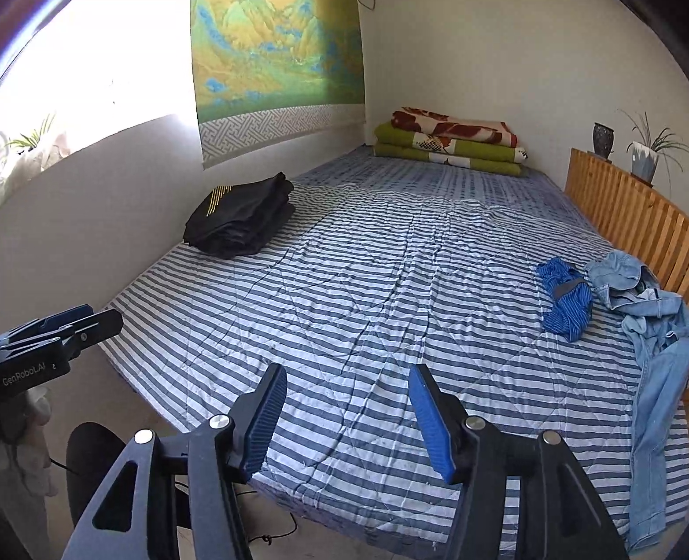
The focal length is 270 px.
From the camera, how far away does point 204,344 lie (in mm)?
407

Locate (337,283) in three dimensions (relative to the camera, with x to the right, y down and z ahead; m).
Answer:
(-0.013, 0.006, 0.517)

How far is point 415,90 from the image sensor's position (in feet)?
4.945

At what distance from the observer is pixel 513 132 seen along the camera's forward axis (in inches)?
54.58

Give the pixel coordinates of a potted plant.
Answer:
[649, 152]

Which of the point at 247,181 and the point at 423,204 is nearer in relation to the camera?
the point at 423,204

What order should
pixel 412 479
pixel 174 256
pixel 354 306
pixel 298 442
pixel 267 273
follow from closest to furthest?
pixel 412 479
pixel 298 442
pixel 354 306
pixel 267 273
pixel 174 256

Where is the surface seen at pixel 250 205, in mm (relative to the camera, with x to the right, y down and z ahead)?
(-239, -192, 645)

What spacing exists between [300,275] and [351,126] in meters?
1.540

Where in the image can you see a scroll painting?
(275, 60)

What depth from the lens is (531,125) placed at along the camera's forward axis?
4.215ft

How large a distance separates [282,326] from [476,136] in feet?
4.699

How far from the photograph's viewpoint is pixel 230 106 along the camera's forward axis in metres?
0.737

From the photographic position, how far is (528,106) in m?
1.212

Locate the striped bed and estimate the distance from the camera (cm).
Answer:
(367, 311), 44.9 cm

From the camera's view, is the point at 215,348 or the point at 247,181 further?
the point at 247,181

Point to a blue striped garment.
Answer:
(565,298)

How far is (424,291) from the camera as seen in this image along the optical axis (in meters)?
0.479

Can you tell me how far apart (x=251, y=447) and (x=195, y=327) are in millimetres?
455

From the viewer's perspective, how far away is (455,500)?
7.61 inches

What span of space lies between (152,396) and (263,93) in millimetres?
1062
